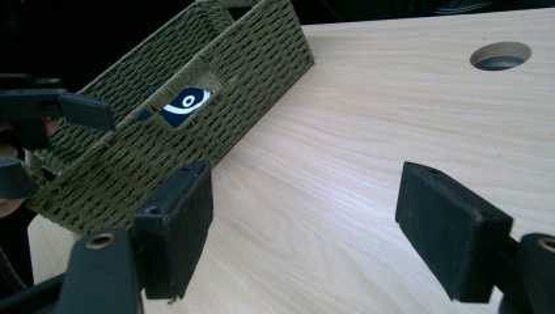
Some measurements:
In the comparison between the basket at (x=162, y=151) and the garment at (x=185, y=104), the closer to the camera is the basket.
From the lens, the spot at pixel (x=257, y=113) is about 398 mm away.
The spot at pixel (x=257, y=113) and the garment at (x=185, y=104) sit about 115 mm from each other.
